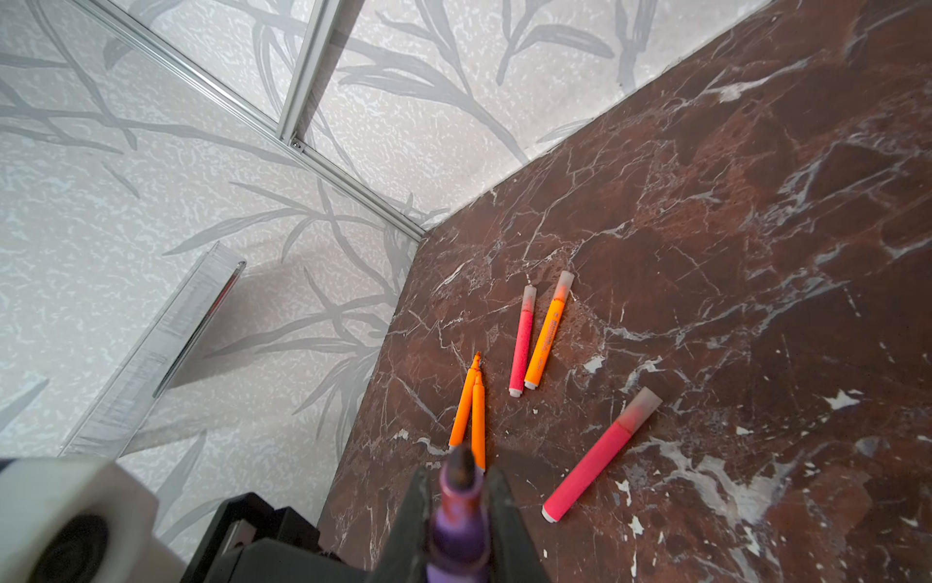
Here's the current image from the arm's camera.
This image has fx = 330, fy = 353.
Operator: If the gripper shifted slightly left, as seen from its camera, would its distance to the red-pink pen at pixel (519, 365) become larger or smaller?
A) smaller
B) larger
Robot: B)
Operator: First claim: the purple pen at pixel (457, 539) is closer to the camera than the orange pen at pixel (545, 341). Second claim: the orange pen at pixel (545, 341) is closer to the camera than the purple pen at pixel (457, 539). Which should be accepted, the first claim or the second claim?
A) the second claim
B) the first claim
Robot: B)
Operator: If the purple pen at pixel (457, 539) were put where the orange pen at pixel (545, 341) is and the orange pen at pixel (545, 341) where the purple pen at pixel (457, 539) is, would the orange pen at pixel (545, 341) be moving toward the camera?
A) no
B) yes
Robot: B)
